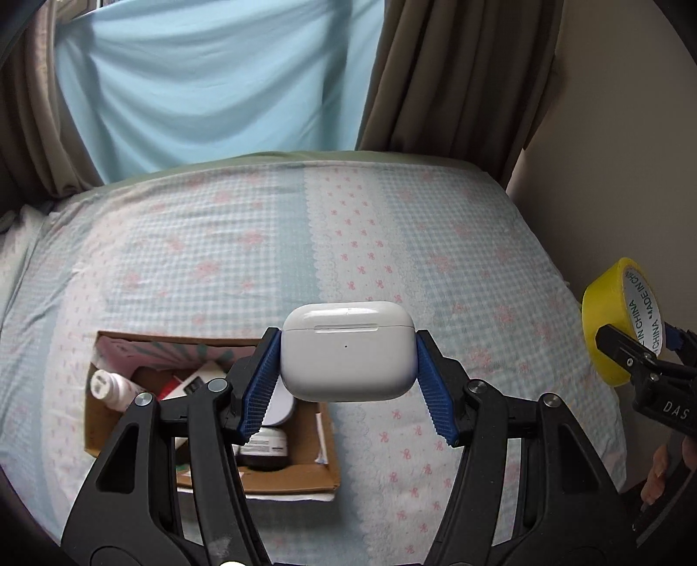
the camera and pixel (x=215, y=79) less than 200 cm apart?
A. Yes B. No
A. Yes
